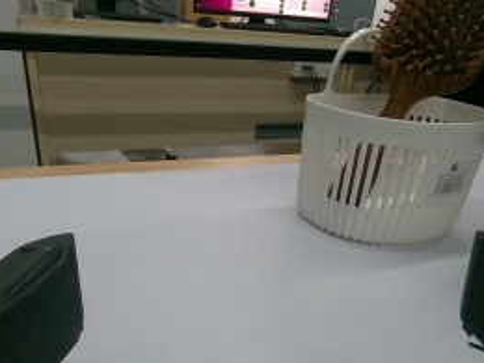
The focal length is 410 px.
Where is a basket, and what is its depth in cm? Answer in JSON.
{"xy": [391, 177], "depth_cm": 29.5}
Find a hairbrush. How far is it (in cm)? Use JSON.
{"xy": [429, 47], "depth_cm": 29.8}
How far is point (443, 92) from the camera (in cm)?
30.7
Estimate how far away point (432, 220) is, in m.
0.317
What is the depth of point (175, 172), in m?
0.449
